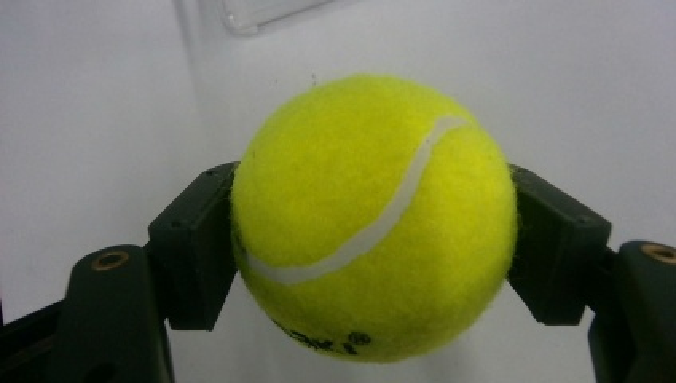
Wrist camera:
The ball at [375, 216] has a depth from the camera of 7 centimeters.
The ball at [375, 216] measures 6 centimeters across.
